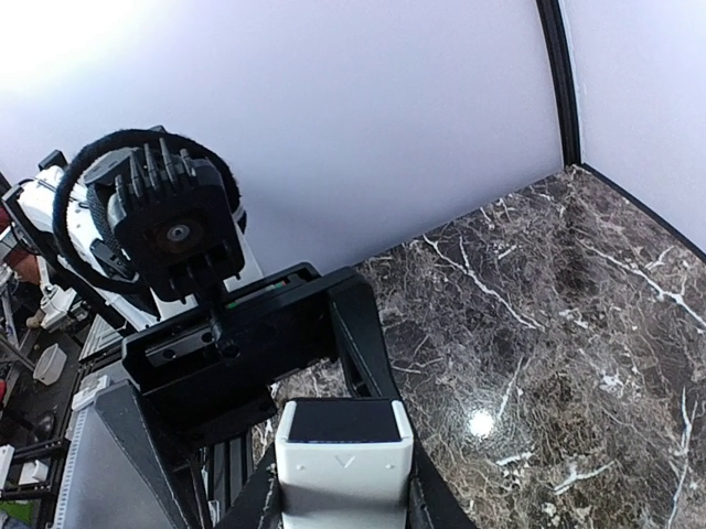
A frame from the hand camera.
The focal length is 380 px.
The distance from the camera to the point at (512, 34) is 52.8 centimetres.
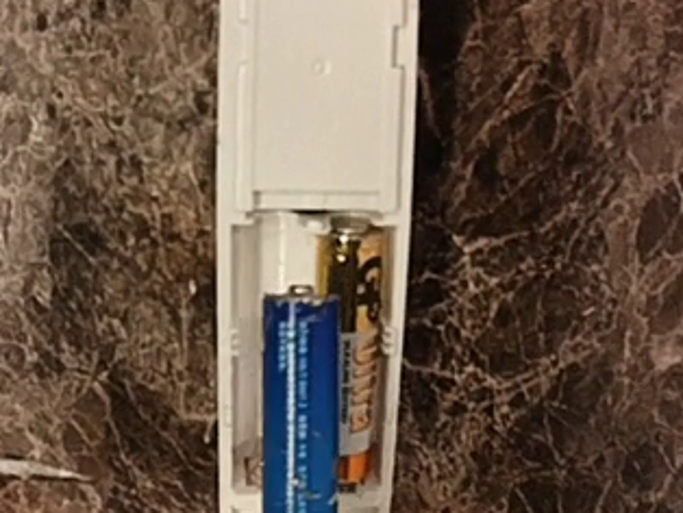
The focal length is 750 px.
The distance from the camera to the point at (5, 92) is 11.9 centimetres.
